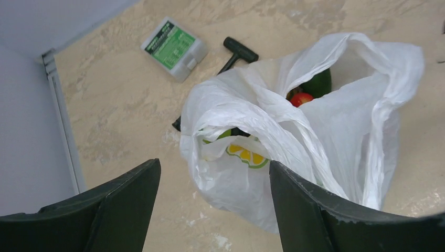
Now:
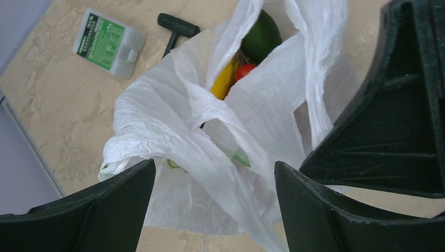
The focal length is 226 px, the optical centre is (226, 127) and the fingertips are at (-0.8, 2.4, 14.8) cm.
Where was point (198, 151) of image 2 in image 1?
[288, 137]
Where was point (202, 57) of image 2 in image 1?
[267, 77]
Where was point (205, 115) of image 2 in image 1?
[286, 116]
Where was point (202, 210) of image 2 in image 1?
[254, 197]
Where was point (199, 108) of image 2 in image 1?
[278, 110]
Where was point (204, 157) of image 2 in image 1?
[292, 143]
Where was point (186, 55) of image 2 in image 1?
[256, 72]
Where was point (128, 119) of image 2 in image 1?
[228, 99]
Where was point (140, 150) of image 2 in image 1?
[243, 122]
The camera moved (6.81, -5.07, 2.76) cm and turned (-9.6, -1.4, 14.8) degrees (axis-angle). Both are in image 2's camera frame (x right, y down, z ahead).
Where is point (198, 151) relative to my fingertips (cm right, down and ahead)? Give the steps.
Same point in image 1: (288, 137)
Lens distortion: small
Corrected for the turn = (288, 137) rotated by (9.6, 1.4, -14.8) degrees = (290, 82)
Shift in x = 290 - 198 = 92 px
Pixels from centre = 290 - 226 = 64 px
Depth = (focal length * move right - pixels from centre * move ahead) / shift = (226 * 6.81 - 64 * 2.76) / 92 = (1539.06 - 176.64) / 92 = 1362.42 / 92 = 14.8 cm
Right of the camera = (x - centre x) * depth / focal length = (198 - 226) * 14.8 / 226 = -1.8 cm
Down from the camera = (y - centre y) * depth / focal length = (151 - 127) * 14.8 / 226 = 1.6 cm
Offset = (right, down, depth) - fingertips = (-1.8, 1.6, 14.8) - (-0.8, 2.4, 14.8) = (-1.0, -0.8, 0.0) cm
Would closing now pinch that exact spot? maybe
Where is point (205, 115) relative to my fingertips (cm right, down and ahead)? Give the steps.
Same point in image 1: (286, 116)
Lens distortion: small
Corrected for the turn = (286, 116) rotated by (9.6, 1.4, -14.8) degrees = (284, 61)
Shift in x = 284 - 205 = 79 px
Pixels from centre = 284 - 226 = 58 px
Depth = (focal length * move right - pixels from centre * move ahead) / shift = (226 * 6.81 - 58 * 2.76) / 79 = (1539.06 - 160.08) / 79 = 1378.98 / 79 = 17.5 cm
Right of the camera = (x - centre x) * depth / focal length = (205 - 226) * 17.5 / 226 = -1.6 cm
Down from the camera = (y - centre y) * depth / focal length = (115 - 127) * 17.5 / 226 = -0.9 cm
Offset = (right, down, depth) - fingertips = (-1.6, -0.9, 17.5) - (-0.8, 2.4, 14.8) = (-0.8, -3.3, 2.7) cm
Would closing now pinch that exact spot? no
